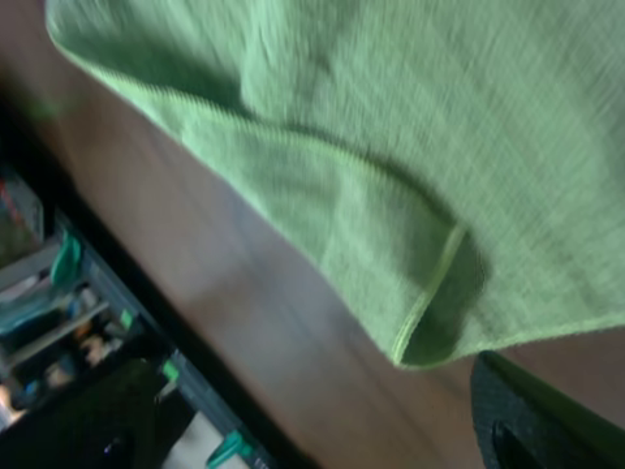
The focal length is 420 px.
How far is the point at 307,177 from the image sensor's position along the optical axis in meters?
0.209

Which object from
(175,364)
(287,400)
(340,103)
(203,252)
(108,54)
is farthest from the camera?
(175,364)

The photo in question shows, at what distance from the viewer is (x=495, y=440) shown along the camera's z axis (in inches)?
3.12

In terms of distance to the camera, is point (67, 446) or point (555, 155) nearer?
point (67, 446)

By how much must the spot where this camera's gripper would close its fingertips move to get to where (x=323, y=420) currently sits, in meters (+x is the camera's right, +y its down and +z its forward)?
(0.010, 0.101, 0.213)

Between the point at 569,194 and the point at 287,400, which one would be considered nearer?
the point at 569,194

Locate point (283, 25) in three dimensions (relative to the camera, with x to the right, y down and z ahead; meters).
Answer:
(-0.013, -0.089, 0.179)

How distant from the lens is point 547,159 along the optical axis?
146 millimetres

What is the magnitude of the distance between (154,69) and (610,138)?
0.214 m

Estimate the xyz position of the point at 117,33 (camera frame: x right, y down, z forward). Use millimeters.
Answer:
(-108, -112, 230)

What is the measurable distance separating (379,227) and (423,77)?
0.067 metres

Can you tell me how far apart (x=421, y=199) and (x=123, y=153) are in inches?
8.91

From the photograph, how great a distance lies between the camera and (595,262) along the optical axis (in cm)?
15.2

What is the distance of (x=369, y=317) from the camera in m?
0.220

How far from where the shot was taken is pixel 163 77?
9.03 inches

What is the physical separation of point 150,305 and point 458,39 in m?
0.319

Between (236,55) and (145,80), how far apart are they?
0.062 meters

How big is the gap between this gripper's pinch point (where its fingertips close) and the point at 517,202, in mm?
111

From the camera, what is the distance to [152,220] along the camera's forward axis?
322 millimetres

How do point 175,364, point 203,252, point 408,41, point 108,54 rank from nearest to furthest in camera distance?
1. point 408,41
2. point 108,54
3. point 203,252
4. point 175,364

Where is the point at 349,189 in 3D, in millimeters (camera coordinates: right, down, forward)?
(17, -21, 196)

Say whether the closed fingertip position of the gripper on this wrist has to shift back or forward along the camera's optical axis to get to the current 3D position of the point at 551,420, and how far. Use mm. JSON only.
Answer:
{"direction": "back", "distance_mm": 31}

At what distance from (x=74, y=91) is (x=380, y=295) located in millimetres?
267

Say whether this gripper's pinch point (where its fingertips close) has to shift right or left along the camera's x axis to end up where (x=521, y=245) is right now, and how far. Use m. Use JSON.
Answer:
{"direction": "right", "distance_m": 0.083}

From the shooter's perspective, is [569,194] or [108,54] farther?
[108,54]

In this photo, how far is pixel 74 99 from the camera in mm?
310

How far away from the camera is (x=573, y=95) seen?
0.134 m
